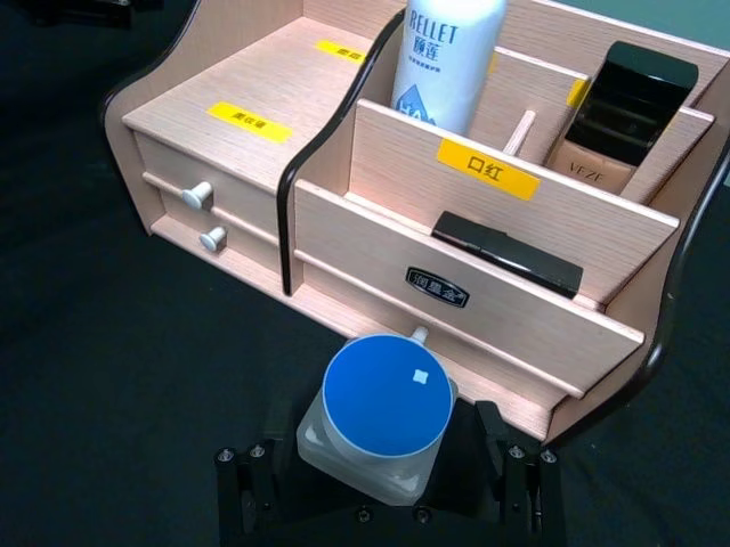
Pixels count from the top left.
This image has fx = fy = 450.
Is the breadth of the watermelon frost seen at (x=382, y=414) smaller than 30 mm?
No
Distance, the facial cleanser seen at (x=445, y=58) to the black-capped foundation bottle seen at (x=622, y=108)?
82 mm
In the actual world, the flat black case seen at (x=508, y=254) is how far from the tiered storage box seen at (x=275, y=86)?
169 mm
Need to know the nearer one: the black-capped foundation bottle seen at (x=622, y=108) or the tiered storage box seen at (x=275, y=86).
The black-capped foundation bottle
